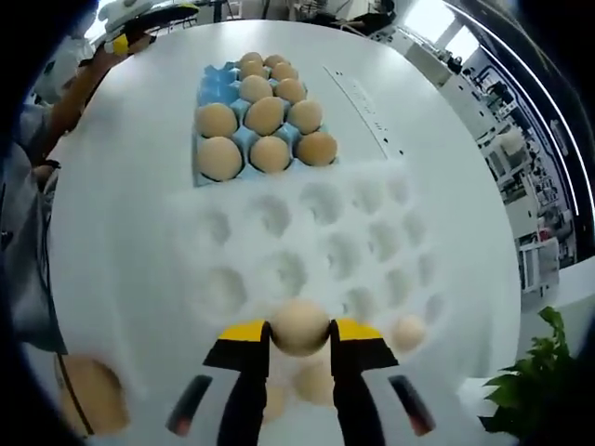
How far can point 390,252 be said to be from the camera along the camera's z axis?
0.622ft

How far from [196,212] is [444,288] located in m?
0.295

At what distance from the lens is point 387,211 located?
20.1 centimetres

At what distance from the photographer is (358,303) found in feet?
0.550

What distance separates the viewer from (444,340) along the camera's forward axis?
0.211 metres

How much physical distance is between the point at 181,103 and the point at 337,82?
28.9cm

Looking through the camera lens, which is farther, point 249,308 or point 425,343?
point 425,343

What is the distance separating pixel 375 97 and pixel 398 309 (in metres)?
0.398

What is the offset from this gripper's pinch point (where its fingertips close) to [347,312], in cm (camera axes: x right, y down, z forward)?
(3.2, 1.9, 3.6)

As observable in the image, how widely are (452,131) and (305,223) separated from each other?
0.599 m

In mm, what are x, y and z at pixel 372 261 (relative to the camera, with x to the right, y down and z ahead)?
(71, 30, 182)

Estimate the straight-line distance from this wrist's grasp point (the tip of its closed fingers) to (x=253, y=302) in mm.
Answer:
49

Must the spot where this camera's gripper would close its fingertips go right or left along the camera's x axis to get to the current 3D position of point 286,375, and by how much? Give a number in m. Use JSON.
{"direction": "left", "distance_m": 0.022}

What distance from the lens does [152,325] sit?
13.8 cm

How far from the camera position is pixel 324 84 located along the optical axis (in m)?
0.291

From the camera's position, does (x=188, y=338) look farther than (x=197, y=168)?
No

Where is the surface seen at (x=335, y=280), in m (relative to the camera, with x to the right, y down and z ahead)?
(0.031, 0.043, 0.168)

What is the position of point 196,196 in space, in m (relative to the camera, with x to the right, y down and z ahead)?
(-0.091, -0.030, 0.153)

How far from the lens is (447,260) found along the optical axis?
24.8 centimetres

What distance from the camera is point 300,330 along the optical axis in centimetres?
9.8

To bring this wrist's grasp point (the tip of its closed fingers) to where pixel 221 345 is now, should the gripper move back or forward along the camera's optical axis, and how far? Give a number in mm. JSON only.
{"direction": "back", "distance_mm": 50}

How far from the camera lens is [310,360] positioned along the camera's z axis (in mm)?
129

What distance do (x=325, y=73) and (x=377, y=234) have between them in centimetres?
34.9

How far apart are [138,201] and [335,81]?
0.393 meters

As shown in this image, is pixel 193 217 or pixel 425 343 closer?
pixel 193 217
